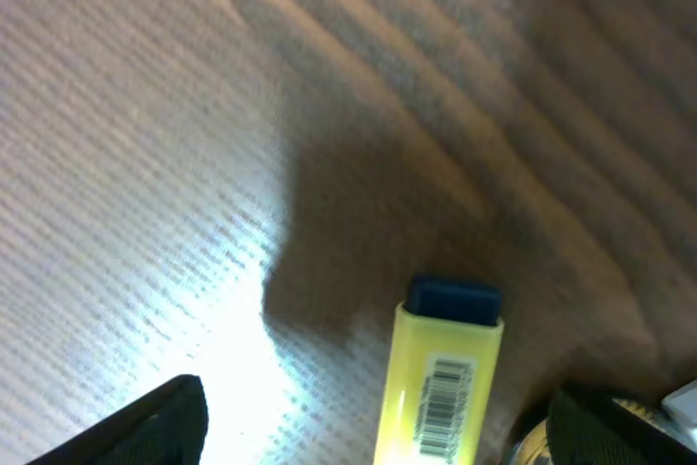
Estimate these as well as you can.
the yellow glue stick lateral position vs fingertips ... Right 1.8 cm
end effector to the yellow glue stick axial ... 0.9 cm
